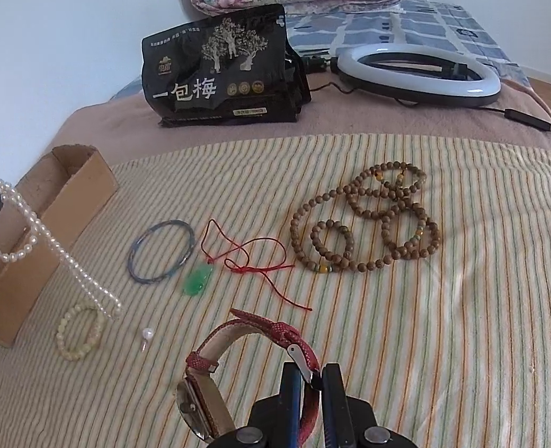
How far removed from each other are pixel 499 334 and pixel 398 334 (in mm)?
73

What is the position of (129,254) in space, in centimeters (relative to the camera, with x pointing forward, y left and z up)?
(30.0, 14.5, -2.5)

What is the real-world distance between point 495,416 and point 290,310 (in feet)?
0.512

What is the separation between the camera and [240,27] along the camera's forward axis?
352 mm

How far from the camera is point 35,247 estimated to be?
0.944ft

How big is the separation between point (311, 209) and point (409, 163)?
0.369 ft

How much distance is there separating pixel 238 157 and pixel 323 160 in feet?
0.322

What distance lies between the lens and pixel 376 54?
19.89 inches

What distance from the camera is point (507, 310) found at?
0.181 meters

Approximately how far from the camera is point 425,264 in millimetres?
220

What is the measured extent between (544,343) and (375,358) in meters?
0.126

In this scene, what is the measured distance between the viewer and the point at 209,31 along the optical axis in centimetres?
36.9

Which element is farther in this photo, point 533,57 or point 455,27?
point 533,57

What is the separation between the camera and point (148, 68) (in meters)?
0.432

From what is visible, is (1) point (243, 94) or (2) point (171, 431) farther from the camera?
(1) point (243, 94)

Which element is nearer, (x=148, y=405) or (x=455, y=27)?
(x=148, y=405)

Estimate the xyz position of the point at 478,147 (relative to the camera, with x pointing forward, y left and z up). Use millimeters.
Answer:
(299, -215, 94)

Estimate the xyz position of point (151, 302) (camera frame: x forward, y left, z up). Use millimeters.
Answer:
(254, 104, -62)

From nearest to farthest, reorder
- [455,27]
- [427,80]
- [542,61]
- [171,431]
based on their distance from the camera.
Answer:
1. [171,431]
2. [427,80]
3. [455,27]
4. [542,61]

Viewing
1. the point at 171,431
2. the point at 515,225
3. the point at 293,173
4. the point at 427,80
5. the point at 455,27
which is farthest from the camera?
the point at 455,27

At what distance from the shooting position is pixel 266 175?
12.86 inches

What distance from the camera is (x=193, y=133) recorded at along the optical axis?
441mm

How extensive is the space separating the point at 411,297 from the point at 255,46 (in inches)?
13.21
